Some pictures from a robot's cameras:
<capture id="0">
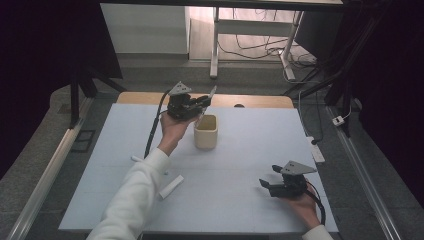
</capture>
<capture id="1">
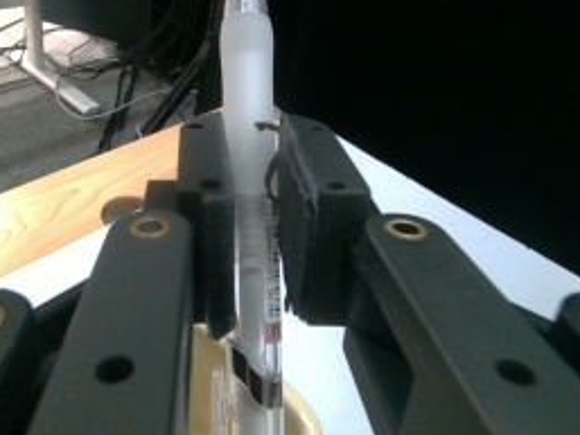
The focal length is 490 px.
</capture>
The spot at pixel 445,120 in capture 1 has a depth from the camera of 109.4 cm.
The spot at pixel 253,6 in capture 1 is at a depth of 10.5 cm.
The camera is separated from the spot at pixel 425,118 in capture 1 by 112.2 cm.
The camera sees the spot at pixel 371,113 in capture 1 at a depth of 121.0 cm.
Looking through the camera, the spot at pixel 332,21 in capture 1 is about 119.4 cm away.
